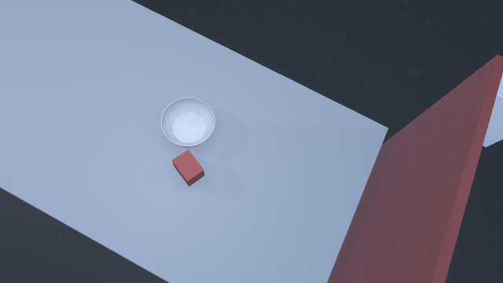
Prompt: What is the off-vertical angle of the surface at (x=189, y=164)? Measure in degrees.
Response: 90

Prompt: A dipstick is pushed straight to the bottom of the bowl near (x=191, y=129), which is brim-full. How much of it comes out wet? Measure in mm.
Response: 45

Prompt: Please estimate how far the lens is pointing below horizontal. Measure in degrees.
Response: 69

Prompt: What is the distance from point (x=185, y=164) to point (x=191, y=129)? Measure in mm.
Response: 139

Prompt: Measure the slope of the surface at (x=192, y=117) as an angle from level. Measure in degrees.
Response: 0

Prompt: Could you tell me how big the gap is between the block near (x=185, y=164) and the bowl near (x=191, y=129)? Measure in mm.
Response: 13

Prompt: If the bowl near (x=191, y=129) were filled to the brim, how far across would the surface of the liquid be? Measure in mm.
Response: 149

